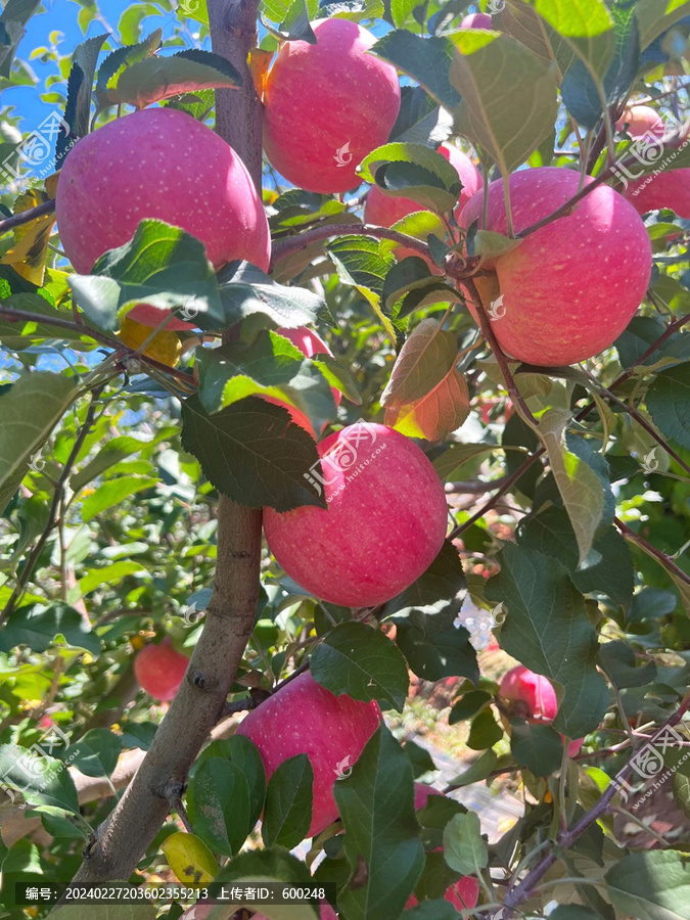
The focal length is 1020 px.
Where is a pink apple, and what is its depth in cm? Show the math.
Pixel: (159, 188)
Edges: (61, 178), (260, 200)
Apparent size = √((260 − 61)² + (200 − 178)²) = 200 px
Real size ≈ 7.7 cm
Depth = focal length × real size / apparent size = 1020 × 7.7 / 200 = 39.3 cm
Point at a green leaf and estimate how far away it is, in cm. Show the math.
Pixel: (550, 634)
Edges: (509, 544), (593, 728)
Apparent size = √((593 − 509)² + (728 − 544)²) = 202 px
Real size ≈ 9.0 cm
Depth = focal length × real size / apparent size = 1020 × 9.0 / 202 = 45.4 cm
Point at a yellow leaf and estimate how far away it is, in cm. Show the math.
Pixel: (155, 346)
Edges: (120, 327), (179, 355)
Apparent size = √((179 − 120)² + (355 − 327)²) = 65 px
Real size ≈ 2.8 cm
Depth = focal length × real size / apparent size = 1020 × 2.8 / 65 = 43.9 cm
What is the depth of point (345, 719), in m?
0.477
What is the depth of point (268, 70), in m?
0.503
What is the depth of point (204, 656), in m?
0.450
